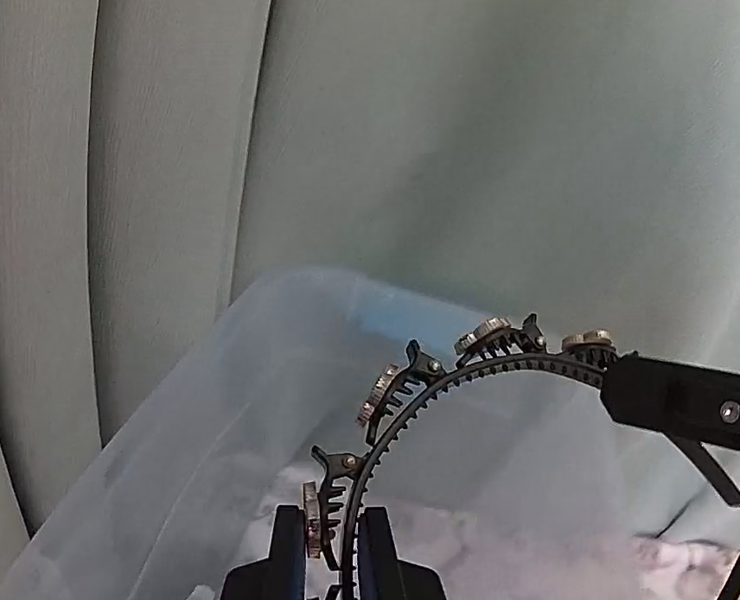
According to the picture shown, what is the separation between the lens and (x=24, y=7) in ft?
0.42

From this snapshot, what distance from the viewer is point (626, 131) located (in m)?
0.27

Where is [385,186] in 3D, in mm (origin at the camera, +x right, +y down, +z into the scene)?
(10, -70, 319)

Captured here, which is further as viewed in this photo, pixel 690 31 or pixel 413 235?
pixel 413 235

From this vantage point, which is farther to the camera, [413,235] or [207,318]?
[413,235]

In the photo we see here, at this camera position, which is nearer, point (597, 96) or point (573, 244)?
point (597, 96)

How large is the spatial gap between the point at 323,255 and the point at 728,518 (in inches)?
16.64

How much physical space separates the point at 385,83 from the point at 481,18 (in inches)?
2.62

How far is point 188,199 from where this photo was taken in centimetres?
23.7

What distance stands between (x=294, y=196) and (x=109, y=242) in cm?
12.4

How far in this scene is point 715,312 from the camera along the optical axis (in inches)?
11.98

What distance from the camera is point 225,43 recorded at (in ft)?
0.70

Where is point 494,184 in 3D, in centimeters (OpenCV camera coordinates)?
(7.4, -7.0, 30.7)

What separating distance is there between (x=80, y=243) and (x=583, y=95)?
0.869 feet

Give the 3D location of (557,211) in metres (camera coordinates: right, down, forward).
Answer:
(0.111, -0.055, 0.302)

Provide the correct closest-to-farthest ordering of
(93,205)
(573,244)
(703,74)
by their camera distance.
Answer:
1. (93,205)
2. (703,74)
3. (573,244)

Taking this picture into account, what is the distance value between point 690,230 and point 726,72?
0.10 metres

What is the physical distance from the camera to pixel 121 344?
0.24 m

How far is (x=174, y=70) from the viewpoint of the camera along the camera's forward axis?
0.648ft

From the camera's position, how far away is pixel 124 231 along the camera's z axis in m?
0.22

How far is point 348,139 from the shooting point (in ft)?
0.99

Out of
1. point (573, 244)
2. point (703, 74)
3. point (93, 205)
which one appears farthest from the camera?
point (573, 244)

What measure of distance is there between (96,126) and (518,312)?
0.27 metres
